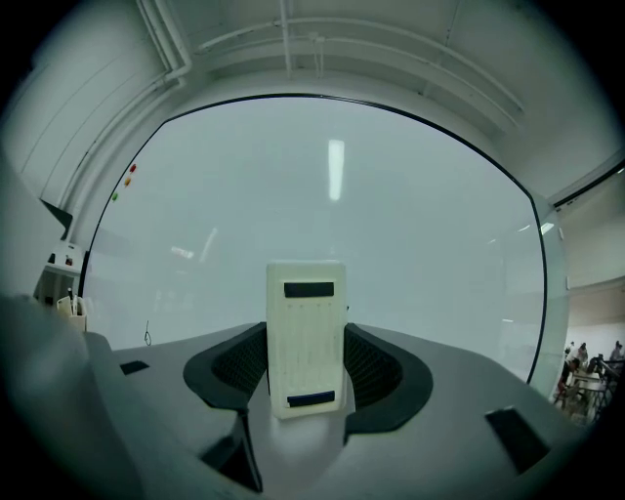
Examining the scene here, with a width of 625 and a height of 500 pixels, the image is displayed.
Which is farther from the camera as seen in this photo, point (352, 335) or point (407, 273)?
point (407, 273)

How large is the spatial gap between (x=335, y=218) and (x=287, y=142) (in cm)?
13.9

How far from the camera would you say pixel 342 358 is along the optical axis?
86 millimetres

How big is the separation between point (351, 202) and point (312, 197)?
0.04 meters

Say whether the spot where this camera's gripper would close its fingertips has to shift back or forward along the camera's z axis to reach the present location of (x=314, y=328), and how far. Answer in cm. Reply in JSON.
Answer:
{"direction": "back", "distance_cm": 2.2}

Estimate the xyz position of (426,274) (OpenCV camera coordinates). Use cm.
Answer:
(11.5, 2.4, 12.6)

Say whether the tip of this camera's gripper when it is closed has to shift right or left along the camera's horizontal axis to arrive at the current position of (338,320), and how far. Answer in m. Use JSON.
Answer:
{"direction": "right", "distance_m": 0.024}

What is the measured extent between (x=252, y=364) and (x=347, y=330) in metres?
0.06

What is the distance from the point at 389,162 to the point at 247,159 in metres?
0.19

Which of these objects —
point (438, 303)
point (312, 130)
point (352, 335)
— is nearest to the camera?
point (352, 335)

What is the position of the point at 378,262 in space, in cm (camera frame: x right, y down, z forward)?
(6.4, 1.1, 13.3)

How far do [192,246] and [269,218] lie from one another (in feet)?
0.31

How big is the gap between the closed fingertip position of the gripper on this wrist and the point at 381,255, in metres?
0.09

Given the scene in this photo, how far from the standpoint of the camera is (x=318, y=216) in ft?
0.48

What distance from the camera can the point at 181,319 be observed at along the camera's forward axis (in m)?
0.12

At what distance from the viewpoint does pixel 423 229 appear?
0.457ft

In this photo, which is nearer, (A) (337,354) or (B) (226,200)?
(A) (337,354)

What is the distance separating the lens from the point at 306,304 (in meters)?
0.09

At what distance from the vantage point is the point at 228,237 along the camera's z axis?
14.2 cm

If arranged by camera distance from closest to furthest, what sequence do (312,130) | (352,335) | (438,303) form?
1. (352,335)
2. (438,303)
3. (312,130)

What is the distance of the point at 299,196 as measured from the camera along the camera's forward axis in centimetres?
15.4

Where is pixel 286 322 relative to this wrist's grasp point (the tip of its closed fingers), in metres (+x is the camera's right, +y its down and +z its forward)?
(-0.008, -0.010, -0.024)

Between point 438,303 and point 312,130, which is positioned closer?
point 438,303

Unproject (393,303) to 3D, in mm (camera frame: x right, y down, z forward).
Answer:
(76, 48, 123)

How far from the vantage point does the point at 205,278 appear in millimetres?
131

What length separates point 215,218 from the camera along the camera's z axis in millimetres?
149

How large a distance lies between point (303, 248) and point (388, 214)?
0.318ft
